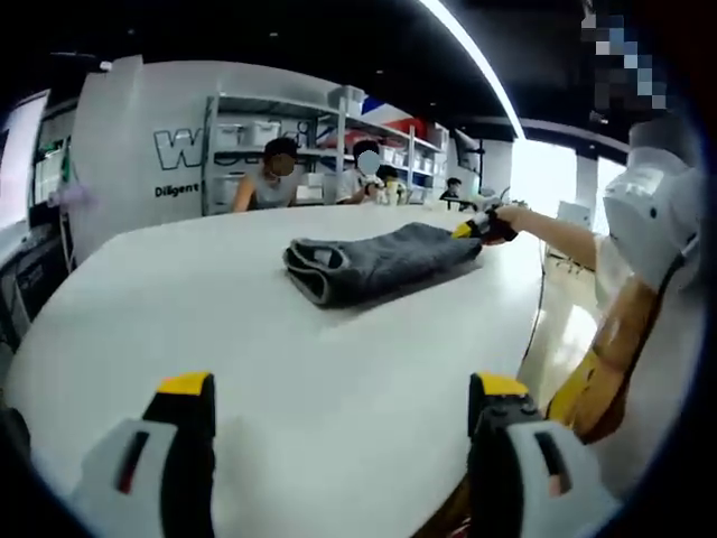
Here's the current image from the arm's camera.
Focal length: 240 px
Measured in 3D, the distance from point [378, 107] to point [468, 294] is 17 ft.
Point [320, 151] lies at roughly 9 ft from the camera.
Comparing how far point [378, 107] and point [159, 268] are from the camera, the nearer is point [159, 268].
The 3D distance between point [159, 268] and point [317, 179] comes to 9 ft.
